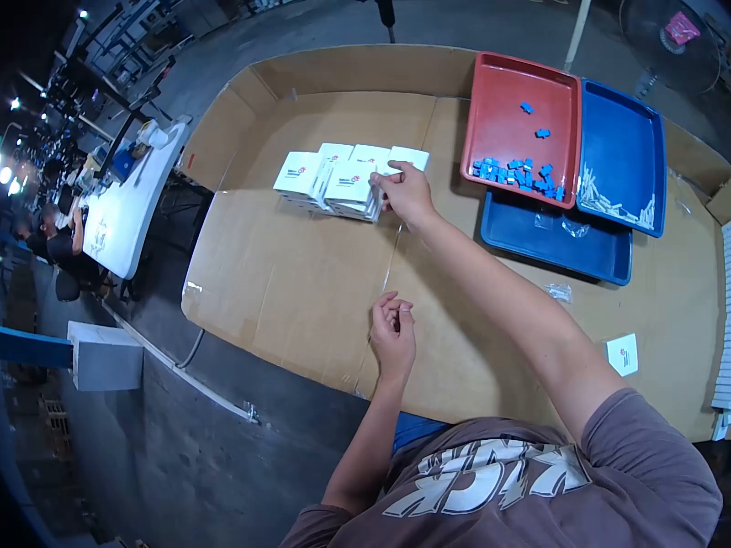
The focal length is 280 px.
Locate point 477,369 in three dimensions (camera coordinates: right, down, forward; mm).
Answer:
(210, 181, 481)

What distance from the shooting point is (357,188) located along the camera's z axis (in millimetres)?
509

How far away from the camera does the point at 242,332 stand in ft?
2.064

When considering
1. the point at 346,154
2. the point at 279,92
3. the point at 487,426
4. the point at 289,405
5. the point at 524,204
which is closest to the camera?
the point at 487,426

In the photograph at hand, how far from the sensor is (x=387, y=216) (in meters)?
0.589

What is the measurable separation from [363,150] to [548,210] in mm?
432

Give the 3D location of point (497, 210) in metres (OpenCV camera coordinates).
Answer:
(0.272, -0.136, 0.531)

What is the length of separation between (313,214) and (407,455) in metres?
0.554

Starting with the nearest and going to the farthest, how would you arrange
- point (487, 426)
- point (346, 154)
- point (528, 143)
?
point (487, 426) < point (528, 143) < point (346, 154)

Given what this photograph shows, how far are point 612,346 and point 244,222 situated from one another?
2.982 ft

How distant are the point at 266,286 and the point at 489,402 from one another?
21.32 inches

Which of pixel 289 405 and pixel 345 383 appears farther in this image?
pixel 289 405

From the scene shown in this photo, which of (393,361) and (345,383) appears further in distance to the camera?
(345,383)

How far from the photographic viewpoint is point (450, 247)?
380mm

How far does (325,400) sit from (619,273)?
1323 mm

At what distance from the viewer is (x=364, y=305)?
0.565 metres

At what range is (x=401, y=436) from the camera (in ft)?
1.714

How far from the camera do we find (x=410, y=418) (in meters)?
0.509

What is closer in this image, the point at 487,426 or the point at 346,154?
the point at 487,426

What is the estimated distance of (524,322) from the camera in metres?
0.314

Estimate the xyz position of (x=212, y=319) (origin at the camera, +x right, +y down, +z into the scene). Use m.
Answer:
(-0.408, 0.117, 0.662)

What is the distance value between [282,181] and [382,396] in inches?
16.98

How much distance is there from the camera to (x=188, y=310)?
0.695 metres
